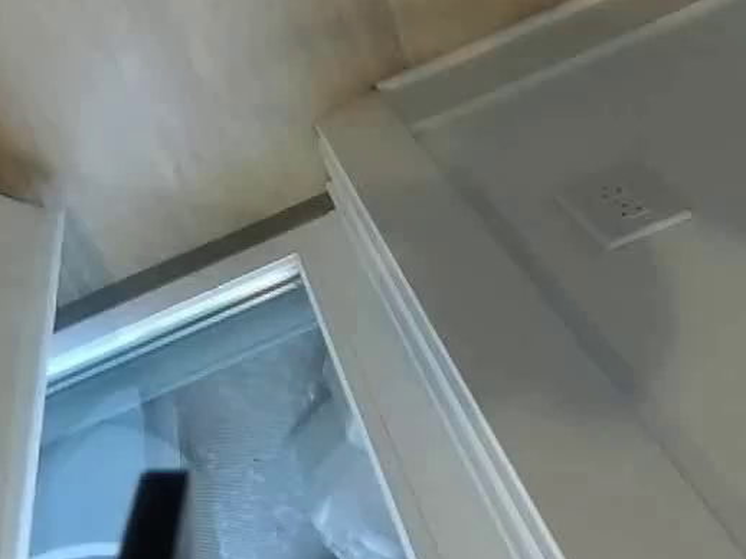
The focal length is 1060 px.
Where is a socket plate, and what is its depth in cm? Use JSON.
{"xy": [624, 208], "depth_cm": 85.3}
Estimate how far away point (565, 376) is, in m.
0.70
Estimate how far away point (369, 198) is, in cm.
101.8
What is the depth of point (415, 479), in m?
0.80
